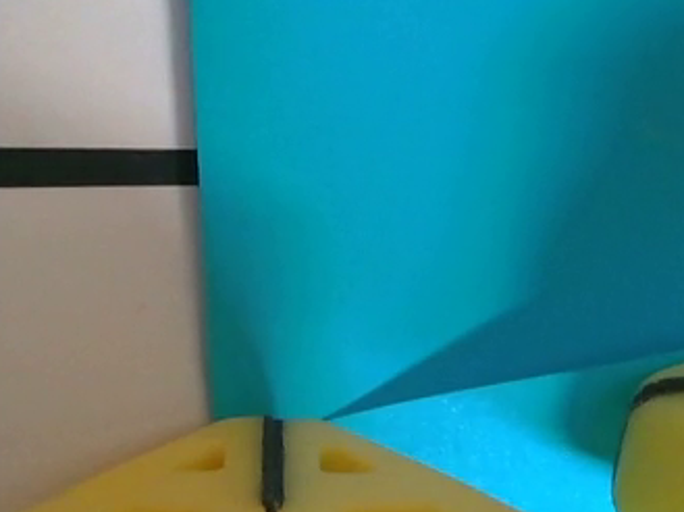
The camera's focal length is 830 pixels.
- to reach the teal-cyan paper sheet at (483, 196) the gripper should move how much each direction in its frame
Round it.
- 1 inch to the right, 1 inch up, 1 inch forward
